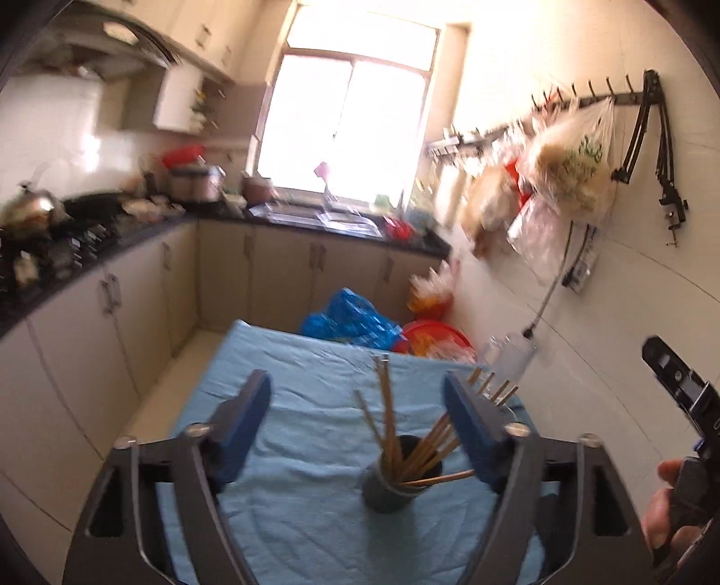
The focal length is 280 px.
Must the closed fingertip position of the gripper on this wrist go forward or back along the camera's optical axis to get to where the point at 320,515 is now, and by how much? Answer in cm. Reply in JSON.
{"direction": "forward", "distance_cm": 14.8}

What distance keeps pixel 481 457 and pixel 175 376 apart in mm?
1600

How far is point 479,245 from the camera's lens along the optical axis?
3.477 ft

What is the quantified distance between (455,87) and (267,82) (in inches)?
53.55

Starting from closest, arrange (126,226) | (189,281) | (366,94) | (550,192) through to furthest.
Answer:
(550,192) → (126,226) → (189,281) → (366,94)

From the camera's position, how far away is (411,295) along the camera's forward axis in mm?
1374

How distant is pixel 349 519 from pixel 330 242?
131.5 centimetres

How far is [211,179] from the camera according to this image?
1.29 meters

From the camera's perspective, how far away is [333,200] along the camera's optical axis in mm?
1799

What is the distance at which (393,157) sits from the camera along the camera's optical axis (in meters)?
1.82

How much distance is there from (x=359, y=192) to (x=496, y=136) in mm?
1184

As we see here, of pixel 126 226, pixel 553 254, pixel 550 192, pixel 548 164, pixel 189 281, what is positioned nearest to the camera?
pixel 548 164

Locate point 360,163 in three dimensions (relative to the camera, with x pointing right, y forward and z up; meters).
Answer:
(0.020, 1.836, 0.989)

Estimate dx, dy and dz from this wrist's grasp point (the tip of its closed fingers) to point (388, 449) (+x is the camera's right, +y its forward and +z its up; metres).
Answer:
(0.035, 0.156, -0.139)

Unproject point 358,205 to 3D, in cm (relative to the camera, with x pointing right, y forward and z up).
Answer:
(0.4, 193.7, 68.6)

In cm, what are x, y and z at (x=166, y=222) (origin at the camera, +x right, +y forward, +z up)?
(-91.6, 105.3, 37.0)

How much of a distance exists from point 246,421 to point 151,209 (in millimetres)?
1481

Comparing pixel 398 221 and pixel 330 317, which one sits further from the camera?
pixel 398 221

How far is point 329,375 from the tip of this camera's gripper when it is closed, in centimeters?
43.1

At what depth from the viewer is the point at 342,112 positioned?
65.38 inches

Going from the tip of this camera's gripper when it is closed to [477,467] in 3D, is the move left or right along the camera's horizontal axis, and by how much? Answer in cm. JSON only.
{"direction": "right", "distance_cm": 4.2}

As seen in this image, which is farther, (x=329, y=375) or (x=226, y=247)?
(x=226, y=247)

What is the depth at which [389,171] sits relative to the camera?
1862mm

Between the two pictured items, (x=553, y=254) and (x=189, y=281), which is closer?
(x=553, y=254)

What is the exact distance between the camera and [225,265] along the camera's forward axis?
4.811 ft

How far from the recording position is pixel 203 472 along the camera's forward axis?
0.191ft

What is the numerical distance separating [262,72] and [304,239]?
1.36 metres
